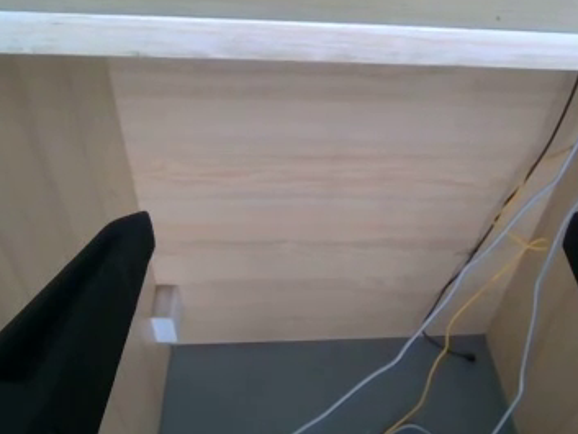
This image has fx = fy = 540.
Range to the spot at (505, 17)? I need it in mm. Reply in plain English.
The depth at the spot at (505, 17) is 246 mm.

Which is the far one, the spot at (176, 203) or the spot at (300, 379)? Reply in plain English.
Of the spot at (176, 203) and the spot at (300, 379), the more distant from the viewpoint is the spot at (300, 379).

Is the spot at (555, 210) located more distant from the camera compared to the spot at (370, 313)?
no

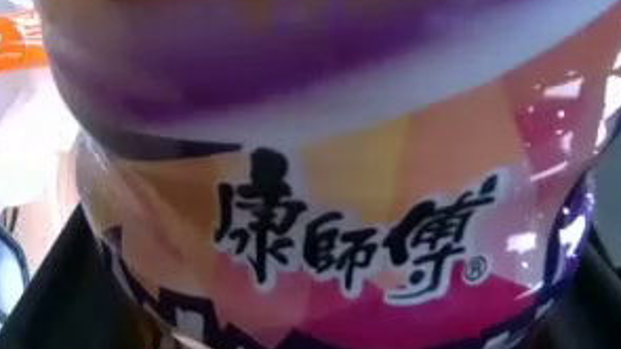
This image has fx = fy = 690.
Range to the spot at (304, 70)? I need it in mm. Reply in plain English.
The depth at the spot at (304, 70) is 57 mm.

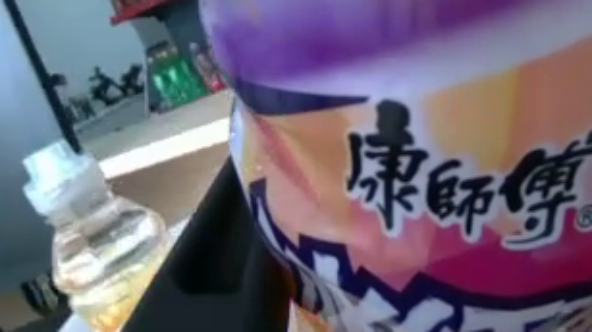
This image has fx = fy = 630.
Range to the spot at (178, 56)? I need it in mm. Reply in plain English.
The depth at the spot at (178, 56) is 2401 mm.

